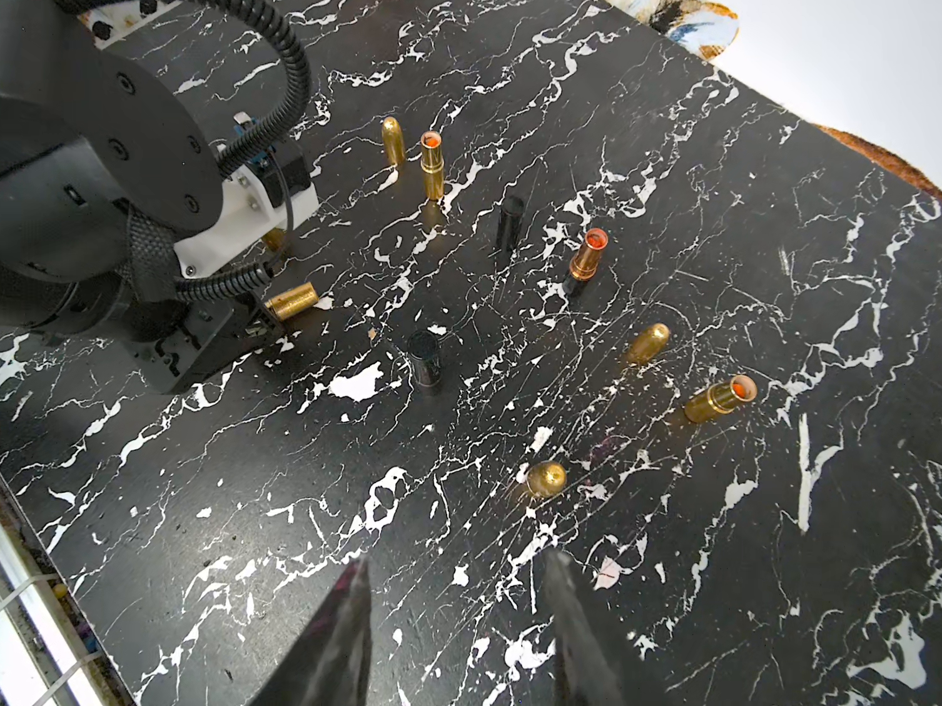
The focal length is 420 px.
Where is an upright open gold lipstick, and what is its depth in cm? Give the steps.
Pixel: (432, 162)
Endpoints: (429, 131), (436, 206)
Apparent span = sqrt((436 - 429)^2 + (206 - 131)^2) = 75 px
Real span: about 6.2 cm
Distance = focal length * real span / apparent span = 420 * 6.2 / 75 = 34.7 cm
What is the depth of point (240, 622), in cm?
27.2
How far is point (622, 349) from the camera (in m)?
0.339
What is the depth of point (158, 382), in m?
0.233
